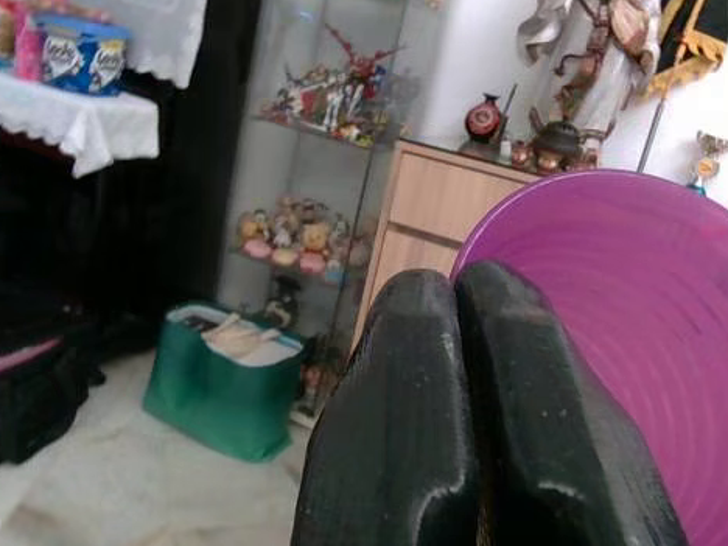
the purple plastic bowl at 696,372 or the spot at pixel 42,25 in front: The purple plastic bowl at 696,372
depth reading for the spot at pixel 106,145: 1.486 meters
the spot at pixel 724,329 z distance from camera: 0.131 meters
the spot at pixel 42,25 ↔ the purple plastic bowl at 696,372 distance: 1.634 meters
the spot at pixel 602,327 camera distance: 0.147 meters
